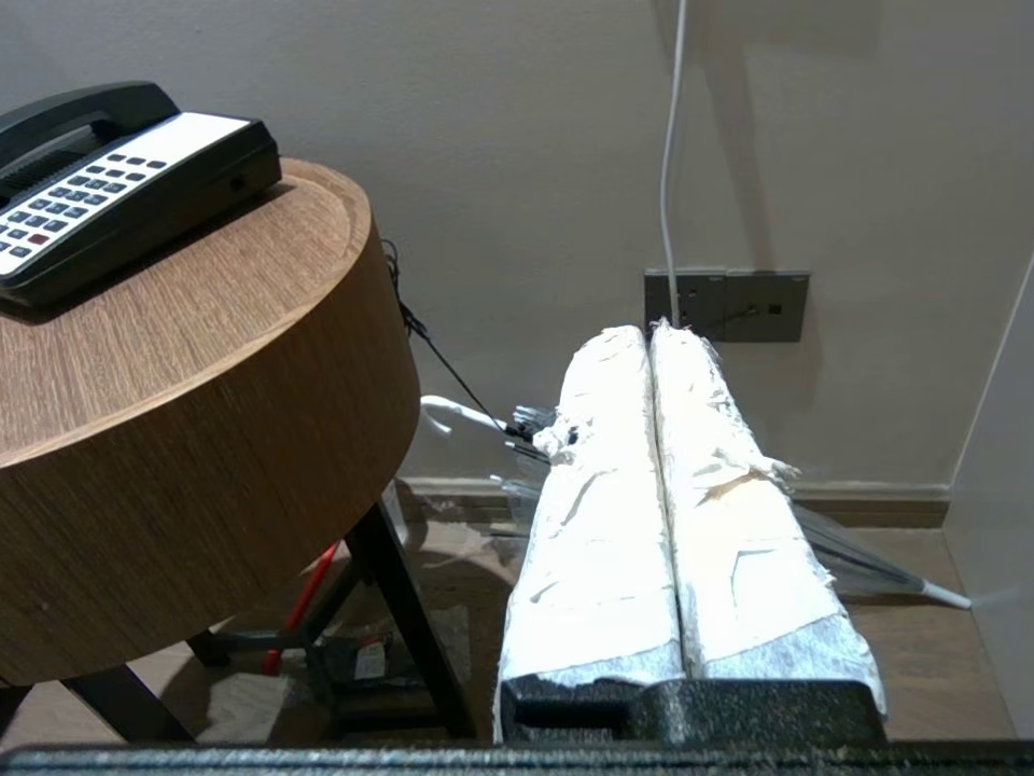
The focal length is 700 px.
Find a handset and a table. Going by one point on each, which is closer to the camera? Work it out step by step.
Handset: at (24, 134), depth ≈ 47.9 cm
Table: at (143, 473), depth ≈ 34.8 cm
Compare the depths: 34.8 < 47.9
Closer to the camera: table
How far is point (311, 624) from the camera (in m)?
0.915
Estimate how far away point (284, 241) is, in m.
0.476
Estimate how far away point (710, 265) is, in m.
0.739
